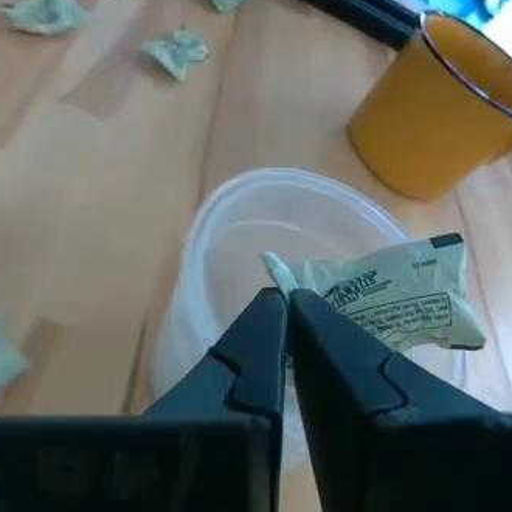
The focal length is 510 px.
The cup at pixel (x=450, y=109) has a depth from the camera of 0.318 m.
